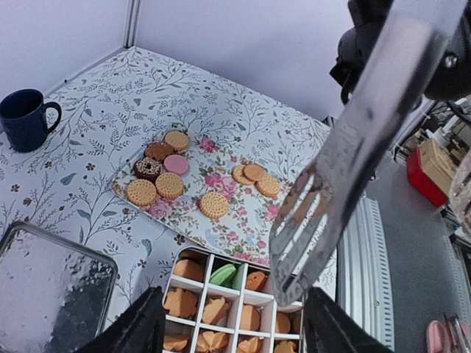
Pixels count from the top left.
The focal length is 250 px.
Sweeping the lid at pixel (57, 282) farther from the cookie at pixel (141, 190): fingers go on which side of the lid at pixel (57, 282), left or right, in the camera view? right
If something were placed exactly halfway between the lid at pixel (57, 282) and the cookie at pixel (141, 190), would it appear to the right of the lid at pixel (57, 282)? yes
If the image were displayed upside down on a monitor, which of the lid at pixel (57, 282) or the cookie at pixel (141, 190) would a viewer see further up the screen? the lid
